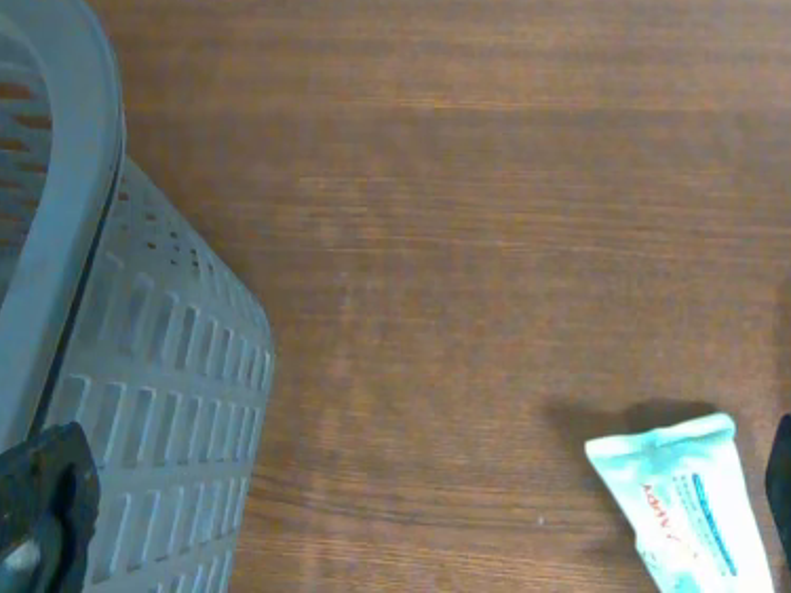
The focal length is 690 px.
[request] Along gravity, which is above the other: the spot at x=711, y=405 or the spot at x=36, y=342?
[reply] The spot at x=36, y=342.
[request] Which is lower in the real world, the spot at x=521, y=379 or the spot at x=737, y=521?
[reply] The spot at x=521, y=379.
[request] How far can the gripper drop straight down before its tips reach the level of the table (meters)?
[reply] 0.330 m.
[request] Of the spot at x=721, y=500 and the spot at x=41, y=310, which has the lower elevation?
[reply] The spot at x=721, y=500.
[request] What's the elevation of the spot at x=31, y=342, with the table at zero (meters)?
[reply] 0.283 m.
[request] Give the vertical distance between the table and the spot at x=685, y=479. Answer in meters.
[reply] 0.030 m.
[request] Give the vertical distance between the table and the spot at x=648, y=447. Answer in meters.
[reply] 0.016 m.
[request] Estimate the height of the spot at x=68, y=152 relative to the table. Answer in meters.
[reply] 0.282 m.
